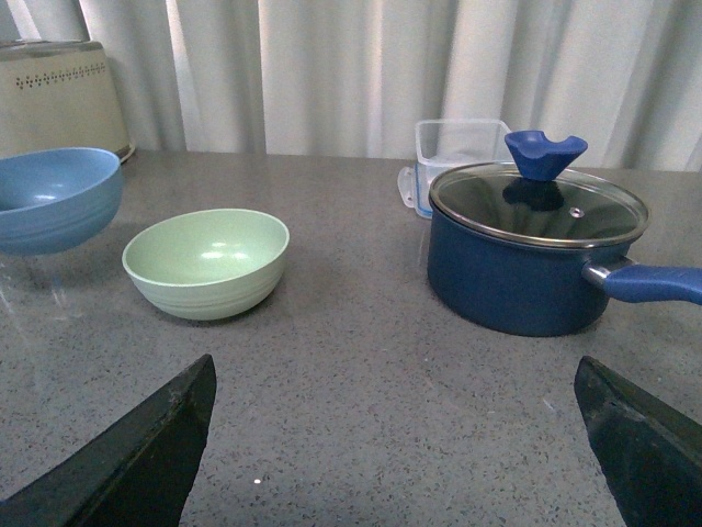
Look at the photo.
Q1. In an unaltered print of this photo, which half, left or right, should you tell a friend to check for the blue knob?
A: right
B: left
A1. A

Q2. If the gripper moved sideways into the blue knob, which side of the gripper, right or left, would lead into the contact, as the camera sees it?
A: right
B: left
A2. A

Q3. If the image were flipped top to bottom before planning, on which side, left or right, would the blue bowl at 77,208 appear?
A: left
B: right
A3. A

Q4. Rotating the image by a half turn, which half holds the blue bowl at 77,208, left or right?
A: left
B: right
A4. B

